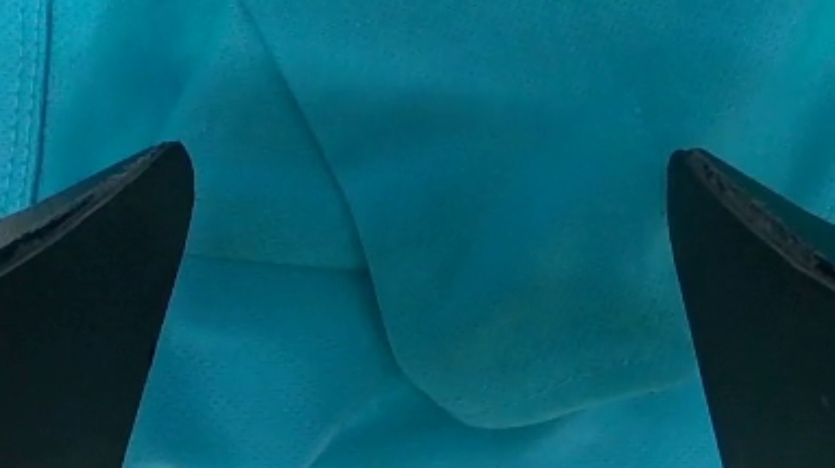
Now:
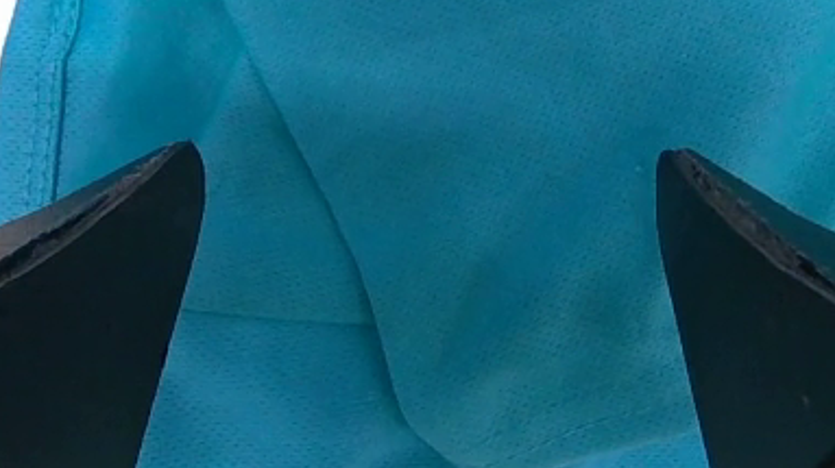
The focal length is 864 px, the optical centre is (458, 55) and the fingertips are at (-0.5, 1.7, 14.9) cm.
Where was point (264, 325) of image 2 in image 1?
[256, 269]
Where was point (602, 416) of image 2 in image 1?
[600, 364]
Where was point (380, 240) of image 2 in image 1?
[373, 184]
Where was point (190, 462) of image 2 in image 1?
[181, 405]
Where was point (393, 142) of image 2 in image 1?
[387, 83]
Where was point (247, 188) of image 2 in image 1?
[238, 129]
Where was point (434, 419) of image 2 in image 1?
[428, 366]
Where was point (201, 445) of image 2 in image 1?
[192, 388]
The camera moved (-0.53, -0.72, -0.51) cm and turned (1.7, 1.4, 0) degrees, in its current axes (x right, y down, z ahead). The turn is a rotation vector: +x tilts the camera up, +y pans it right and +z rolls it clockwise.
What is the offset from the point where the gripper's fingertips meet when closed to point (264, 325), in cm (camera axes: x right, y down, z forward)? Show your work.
In image 1: (256, 269)
Lens distortion: small
Corrected for the turn = (256, 269) rotated by (-1.7, -1.4, 0) degrees = (232, 298)
Parallax in x = 232 − 264 = -32 px
Pixels from centre = 232 − 458 = -226 px
Depth = (focal length × move right − pixels from centre × move ahead) ÷ parallax = (864 × (-0.53) − (-226) × (-0.51)) ÷ (-32) = (-457.92 − 115.26) ÷ (-32) = -573.18 ÷ (-32) = 17.9 cm
Right of the camera = (x − centre x) × depth ÷ focal length = (264 − 458) × 17.9 ÷ 864 = -4.0 cm
Down from the camera = (y − centre y) × depth ÷ focal length = (325 − 55) × 17.9 ÷ 864 = 5.6 cm
From the fingertips = (right, down, depth) − fingertips = (-4.0, 5.6, 17.9) − (-0.5, 1.7, 14.9) = (-3.5, 3.9, 3.0) cm
Between the fingers? no
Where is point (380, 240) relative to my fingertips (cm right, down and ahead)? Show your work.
In image 1: (373, 184)
Lens distortion: small
Corrected for the turn = (373, 184) rotated by (-1.7, -1.4, 0) degrees = (351, 211)
Parallax in x = 351 − 380 = -29 px
Pixels from centre = 351 − 458 = -107 px
Depth = (focal length × move right − pixels from centre × move ahead) ÷ parallax = (864 × (-0.53) − (-107) × (-0.51)) ÷ (-29) = (-457.92 − 54.57) ÷ (-29) = -512.49 ÷ (-29) = 17.7 cm
Right of the camera = (x − centre x) × depth ÷ focal length = (380 − 458) × 17.7 ÷ 864 = -1.6 cm
Down from the camera = (y − centre y) × depth ÷ focal length = (240 − 55) × 17.7 ÷ 864 = 3.8 cm
From the fingertips = (right, down, depth) − fingertips = (-1.6, 3.8, 17.7) − (-0.5, 1.7, 14.9) = (-1.1, 2.1, 2.8) cm
Between the fingers? no
